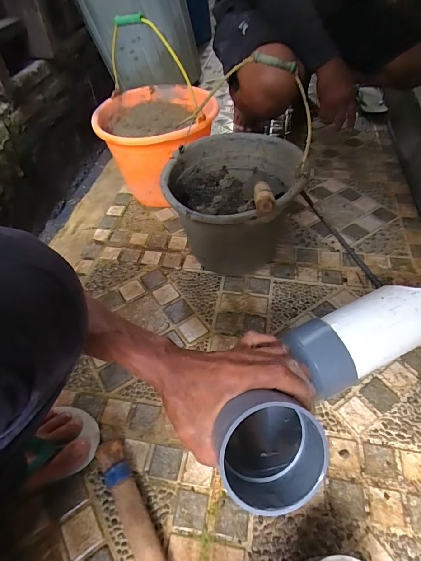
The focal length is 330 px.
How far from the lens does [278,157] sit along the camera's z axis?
71.6 cm

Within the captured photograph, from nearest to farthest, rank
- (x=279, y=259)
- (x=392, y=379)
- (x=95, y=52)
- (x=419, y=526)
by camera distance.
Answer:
1. (x=419, y=526)
2. (x=392, y=379)
3. (x=279, y=259)
4. (x=95, y=52)

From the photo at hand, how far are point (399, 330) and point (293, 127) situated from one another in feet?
3.305

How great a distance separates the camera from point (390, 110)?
1.106 meters

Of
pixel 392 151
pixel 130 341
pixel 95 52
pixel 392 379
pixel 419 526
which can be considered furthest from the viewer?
pixel 95 52

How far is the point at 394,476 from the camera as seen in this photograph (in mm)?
461

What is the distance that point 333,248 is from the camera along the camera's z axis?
0.762m

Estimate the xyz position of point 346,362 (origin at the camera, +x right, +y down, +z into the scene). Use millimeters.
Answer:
(167, 100, 405)

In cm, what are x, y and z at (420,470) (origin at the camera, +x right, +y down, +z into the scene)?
(29.5, 26.7, 46.5)

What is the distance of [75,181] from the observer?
132.7 cm

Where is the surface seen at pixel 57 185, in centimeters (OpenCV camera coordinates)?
(-55.4, -34.3, 119.4)

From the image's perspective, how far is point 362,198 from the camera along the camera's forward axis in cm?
88.2

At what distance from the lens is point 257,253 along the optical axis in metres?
0.671

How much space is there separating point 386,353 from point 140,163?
2.066 ft

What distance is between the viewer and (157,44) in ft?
3.896

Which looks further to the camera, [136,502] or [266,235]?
[266,235]

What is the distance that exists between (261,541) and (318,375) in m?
0.227

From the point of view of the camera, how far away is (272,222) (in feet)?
1.986

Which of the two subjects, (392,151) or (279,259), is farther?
(392,151)

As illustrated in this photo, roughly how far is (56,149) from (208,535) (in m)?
1.224

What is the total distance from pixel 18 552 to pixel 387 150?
1259mm

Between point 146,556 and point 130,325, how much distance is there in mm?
278

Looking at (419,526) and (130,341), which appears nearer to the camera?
(130,341)
